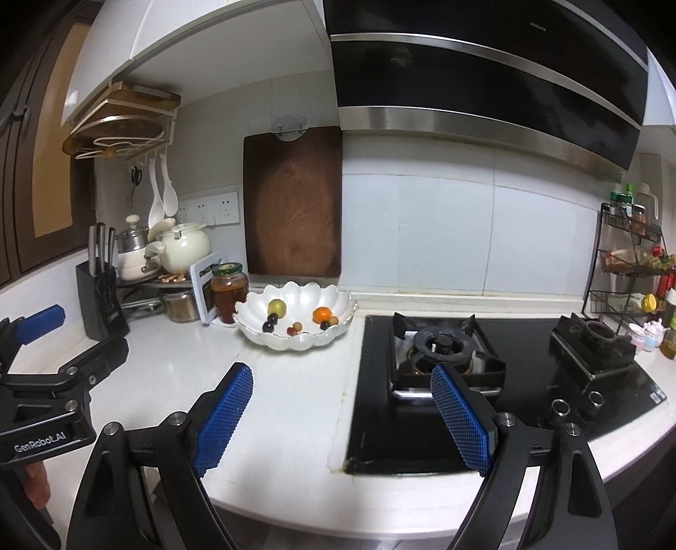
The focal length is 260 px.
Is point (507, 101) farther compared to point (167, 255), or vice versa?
point (167, 255)

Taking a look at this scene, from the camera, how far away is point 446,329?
0.50 metres

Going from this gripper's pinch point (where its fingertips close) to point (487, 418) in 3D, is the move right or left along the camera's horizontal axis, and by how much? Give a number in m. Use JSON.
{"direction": "right", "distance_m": 0.048}

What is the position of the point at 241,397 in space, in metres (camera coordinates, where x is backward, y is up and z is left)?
(-0.100, -0.046, 0.043)

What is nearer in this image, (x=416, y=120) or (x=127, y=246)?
(x=416, y=120)

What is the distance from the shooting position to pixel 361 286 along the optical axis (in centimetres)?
71.3

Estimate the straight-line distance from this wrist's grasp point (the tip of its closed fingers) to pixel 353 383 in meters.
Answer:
0.33

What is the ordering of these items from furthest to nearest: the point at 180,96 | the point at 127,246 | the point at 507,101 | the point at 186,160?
the point at 186,160 → the point at 127,246 → the point at 180,96 → the point at 507,101

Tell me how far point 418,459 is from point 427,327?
0.29 metres

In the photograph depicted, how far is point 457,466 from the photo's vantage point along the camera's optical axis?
0.833 ft

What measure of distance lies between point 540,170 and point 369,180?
0.49 meters

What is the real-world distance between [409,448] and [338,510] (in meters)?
0.13

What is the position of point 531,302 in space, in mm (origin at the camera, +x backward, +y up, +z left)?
(-631, -34, -570)

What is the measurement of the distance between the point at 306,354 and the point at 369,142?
1.697 ft

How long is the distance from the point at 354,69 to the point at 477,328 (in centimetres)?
59.6

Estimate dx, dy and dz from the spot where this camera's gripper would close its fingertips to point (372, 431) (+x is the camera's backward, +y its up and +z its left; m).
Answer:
(-0.198, -0.161, -0.042)

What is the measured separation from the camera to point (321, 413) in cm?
37.0

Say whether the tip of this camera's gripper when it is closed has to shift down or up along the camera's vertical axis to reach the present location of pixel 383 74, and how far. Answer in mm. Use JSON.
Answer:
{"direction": "up", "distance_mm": 467}

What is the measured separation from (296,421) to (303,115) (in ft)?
2.22

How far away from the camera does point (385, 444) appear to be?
30.4 cm

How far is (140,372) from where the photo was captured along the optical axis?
416 mm

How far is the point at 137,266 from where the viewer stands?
0.58m

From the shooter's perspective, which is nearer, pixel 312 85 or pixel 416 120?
pixel 416 120

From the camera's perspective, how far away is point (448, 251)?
641mm

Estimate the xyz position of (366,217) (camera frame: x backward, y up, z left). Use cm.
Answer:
(-64.0, 18.6, -6.4)

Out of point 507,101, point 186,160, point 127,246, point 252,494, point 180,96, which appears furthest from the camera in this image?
point 186,160

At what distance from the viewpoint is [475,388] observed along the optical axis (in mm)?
369
